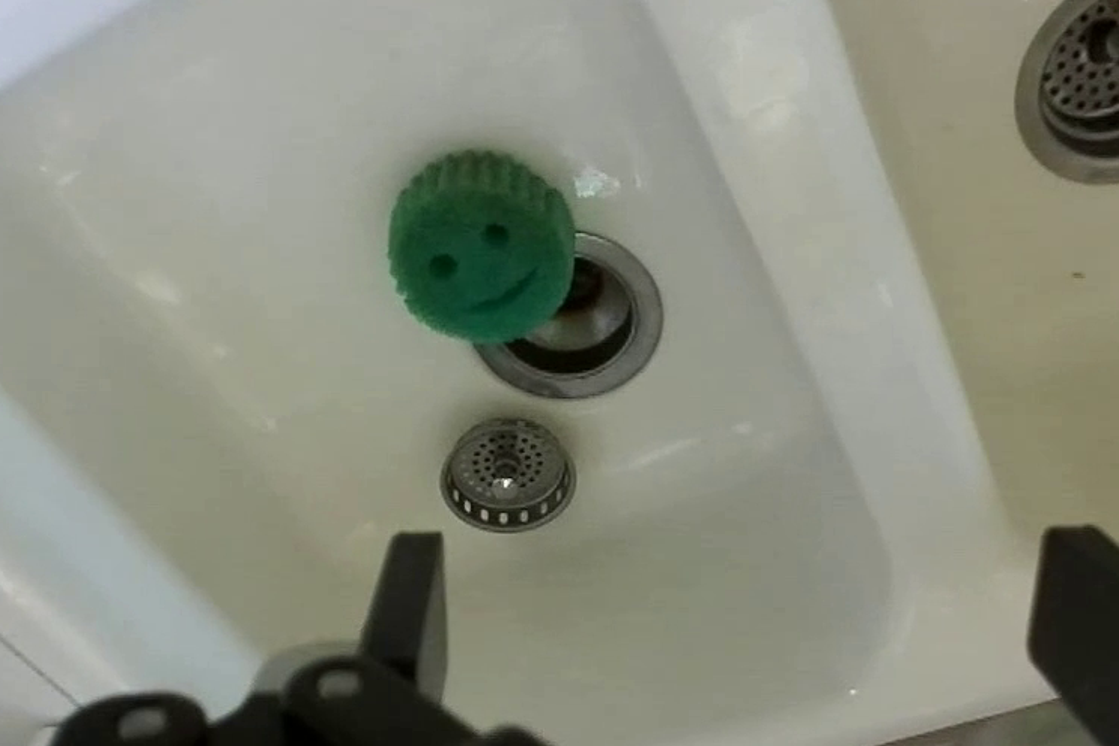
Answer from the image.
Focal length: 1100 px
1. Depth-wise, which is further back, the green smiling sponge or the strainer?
The farther one is the strainer.
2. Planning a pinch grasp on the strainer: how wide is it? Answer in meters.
Best guess: 0.081 metres.
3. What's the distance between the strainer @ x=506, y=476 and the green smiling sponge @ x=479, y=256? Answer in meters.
0.154 metres or so.
